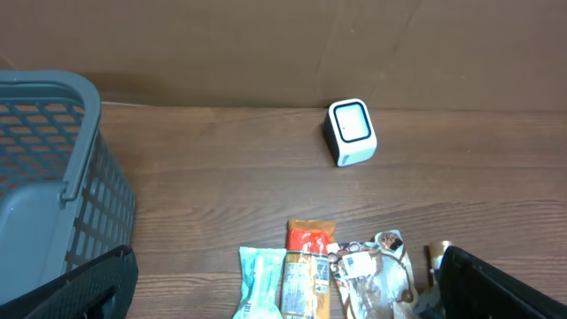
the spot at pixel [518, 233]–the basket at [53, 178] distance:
37 in
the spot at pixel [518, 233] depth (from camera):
24 in
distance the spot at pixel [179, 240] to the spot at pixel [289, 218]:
8 in
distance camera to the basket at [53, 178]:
21 in
